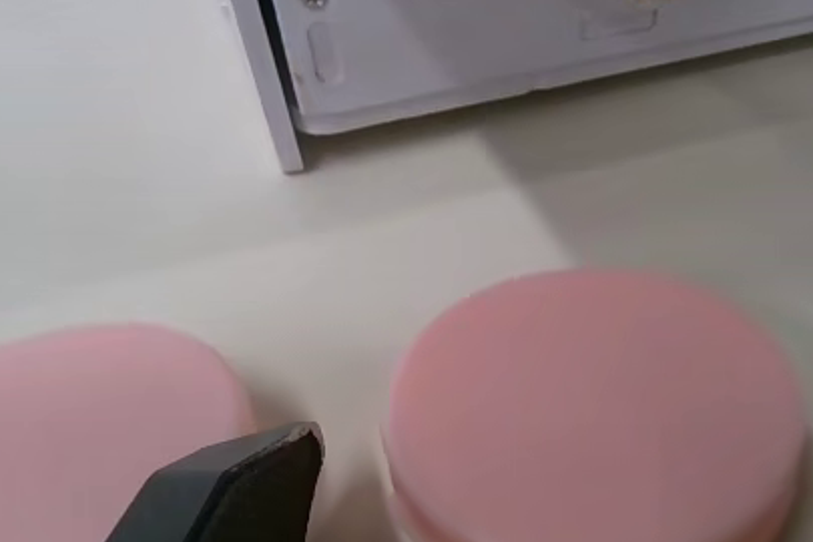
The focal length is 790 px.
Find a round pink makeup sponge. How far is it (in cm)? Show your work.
Position in the image: (597, 428)
Opposite edges: (386, 455), (801, 455)
Size in the image = 801 - 386 = 415 px
True size ~ 5.3 cm
Depth = focal length * true size / size in the image = 790 * 5.3 / 415 = 10.1 cm
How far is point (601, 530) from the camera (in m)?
0.093
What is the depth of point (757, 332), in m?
0.114
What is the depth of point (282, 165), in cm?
19.0
